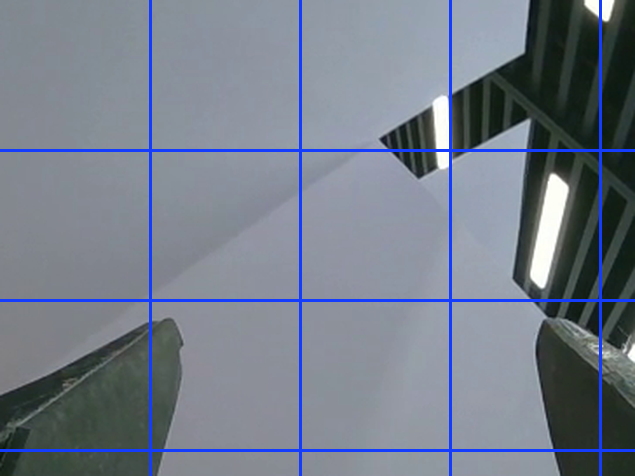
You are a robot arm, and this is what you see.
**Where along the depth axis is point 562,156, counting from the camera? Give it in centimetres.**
294.7 centimetres

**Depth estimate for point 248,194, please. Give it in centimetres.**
94.3 centimetres

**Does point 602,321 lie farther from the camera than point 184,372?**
yes

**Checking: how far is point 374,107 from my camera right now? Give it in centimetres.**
95.6 centimetres

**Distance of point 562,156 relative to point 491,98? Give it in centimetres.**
50.4 centimetres

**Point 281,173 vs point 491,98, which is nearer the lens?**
point 281,173

